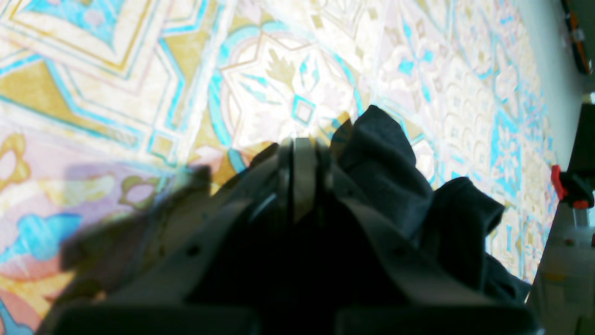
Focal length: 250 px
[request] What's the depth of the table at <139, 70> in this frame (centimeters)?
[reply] Maybe 10.5 centimeters.
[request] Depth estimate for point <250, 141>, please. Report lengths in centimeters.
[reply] Close to 13.2 centimeters.
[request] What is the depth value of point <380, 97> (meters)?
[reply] Estimated at 0.191 meters.
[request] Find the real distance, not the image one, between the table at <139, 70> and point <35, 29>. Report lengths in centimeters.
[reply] About 3.3 centimeters.
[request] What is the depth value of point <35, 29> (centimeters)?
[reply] It's about 8.7 centimeters away.
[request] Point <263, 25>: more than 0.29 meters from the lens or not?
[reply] No.
